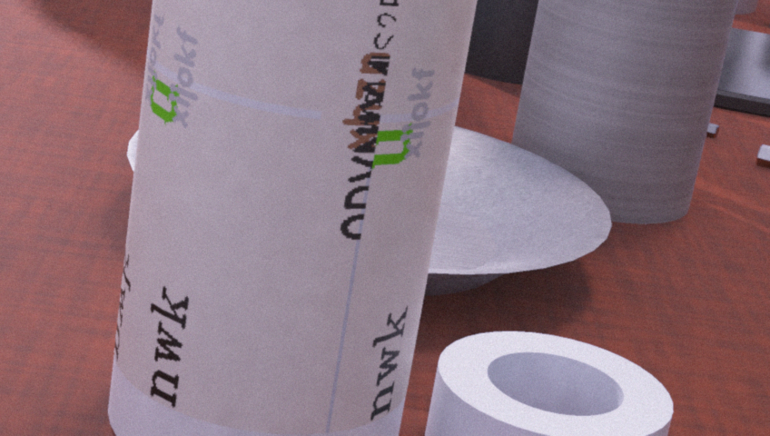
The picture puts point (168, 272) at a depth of 33.3 cm.
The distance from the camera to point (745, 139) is 67.4 cm.
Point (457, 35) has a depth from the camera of 32.6 cm.
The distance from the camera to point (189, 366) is 33.6 cm.
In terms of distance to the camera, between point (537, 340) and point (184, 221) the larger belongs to point (537, 340).
